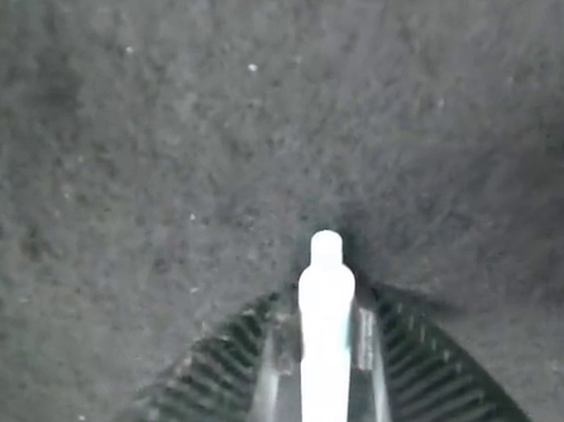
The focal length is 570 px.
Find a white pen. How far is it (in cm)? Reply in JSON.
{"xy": [326, 292], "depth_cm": 11.3}
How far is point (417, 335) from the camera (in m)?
0.107
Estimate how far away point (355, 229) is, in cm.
11.1
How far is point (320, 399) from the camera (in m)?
0.129
